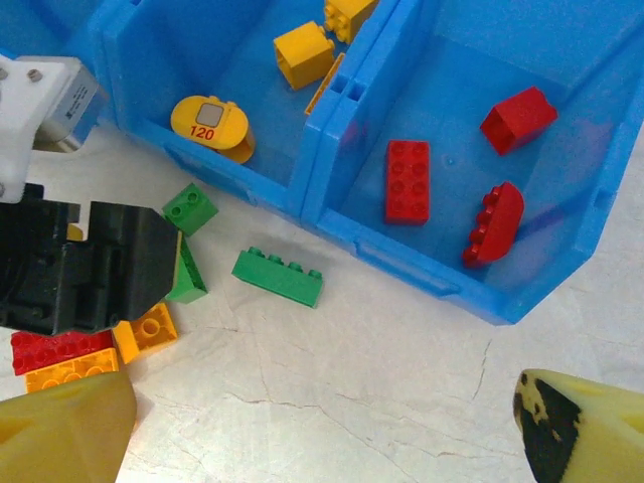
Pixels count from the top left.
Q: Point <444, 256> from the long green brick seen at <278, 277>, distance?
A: 130 millimeters
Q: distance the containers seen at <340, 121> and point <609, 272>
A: 246 millimeters
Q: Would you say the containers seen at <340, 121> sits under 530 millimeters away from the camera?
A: yes
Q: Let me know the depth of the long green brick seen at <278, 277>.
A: 280 millimeters
